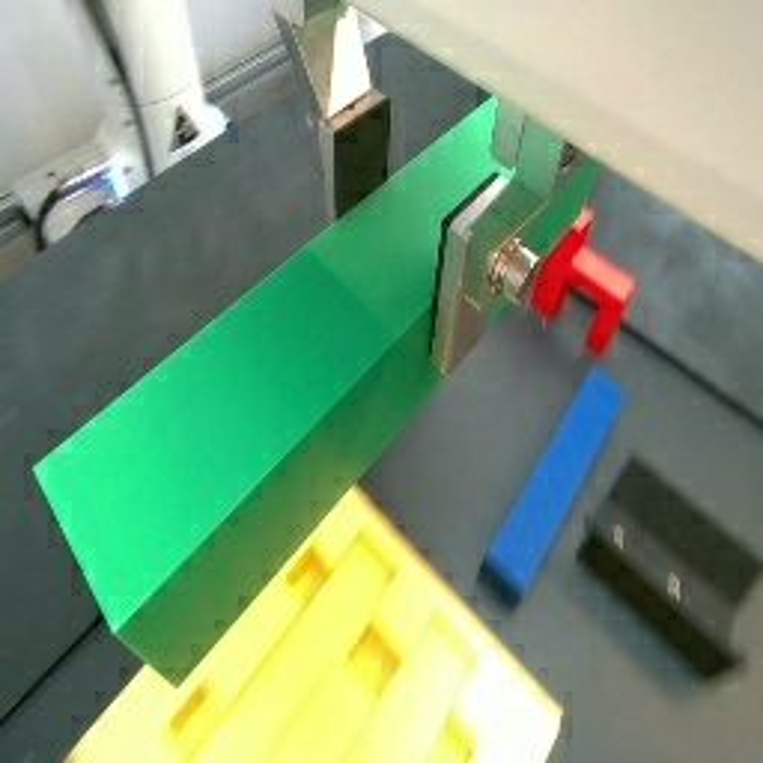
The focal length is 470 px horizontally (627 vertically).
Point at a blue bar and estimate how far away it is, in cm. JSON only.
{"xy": [532, 529], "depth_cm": 38.6}
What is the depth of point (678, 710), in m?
0.357
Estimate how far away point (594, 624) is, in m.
0.387
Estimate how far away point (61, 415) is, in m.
0.364
